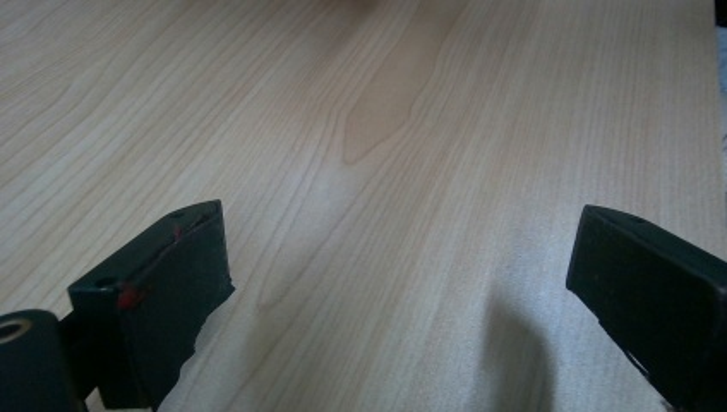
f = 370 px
I want to know how far the point at (x=559, y=311) is from the camera. I need it in inches. Round it. Reply in plain English.
Answer:
Estimated at 4 in.
What distance is there between the point at (x=331, y=218) and the point at (x=643, y=361)? I need it in inches. Round it. Reply in plain English.
Answer:
They're about 3 in apart.
What distance separates the point at (x=503, y=95) from the point at (x=347, y=275)? I need it in inches. Round it. Reply in plain English.
Answer:
It's about 4 in.
Measure how far the point at (x=90, y=165) and the point at (x=330, y=282) are from each other. I need it in inches. Round it. Reply in plain English.
Answer:
Close to 4 in.
